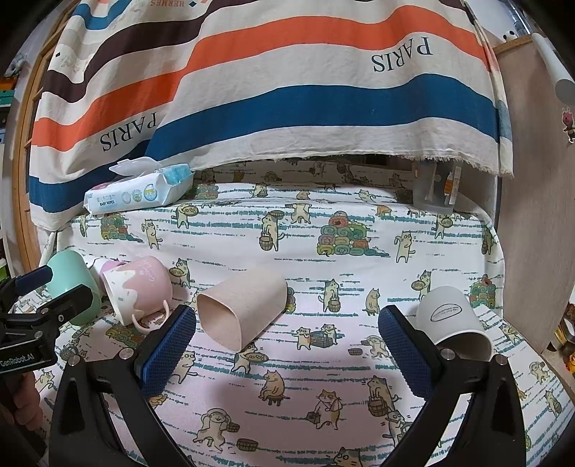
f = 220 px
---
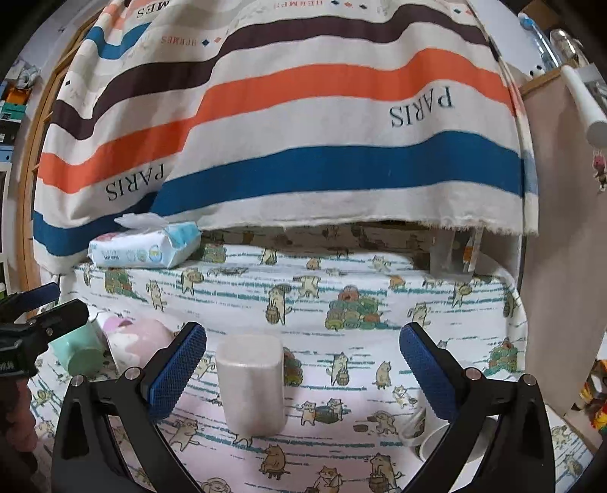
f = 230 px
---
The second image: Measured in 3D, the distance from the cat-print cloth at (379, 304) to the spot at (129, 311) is 41.5 centimeters.
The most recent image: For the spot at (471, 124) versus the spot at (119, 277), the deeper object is the spot at (119, 277).
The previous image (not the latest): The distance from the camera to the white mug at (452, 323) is 15.4 centimeters.
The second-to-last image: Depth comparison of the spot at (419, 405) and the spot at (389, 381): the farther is the spot at (389, 381).
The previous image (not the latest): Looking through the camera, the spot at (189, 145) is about 34.2 centimeters away.
